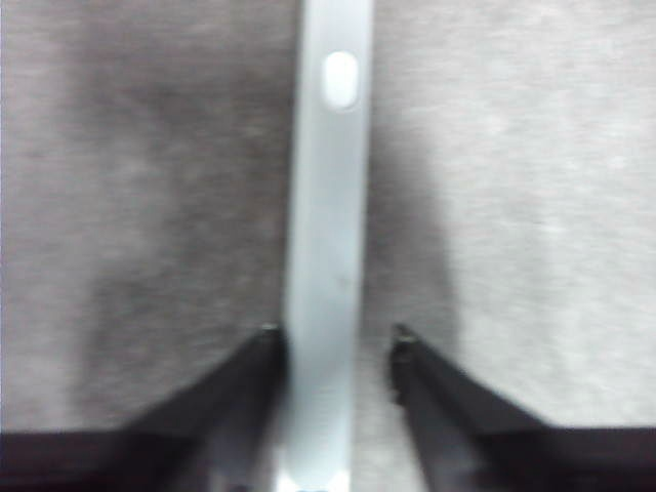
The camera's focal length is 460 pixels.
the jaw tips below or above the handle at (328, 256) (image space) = Below
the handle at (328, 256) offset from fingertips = Left 0 cm, then up 3 cm, then back 1 cm
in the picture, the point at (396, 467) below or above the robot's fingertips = Below
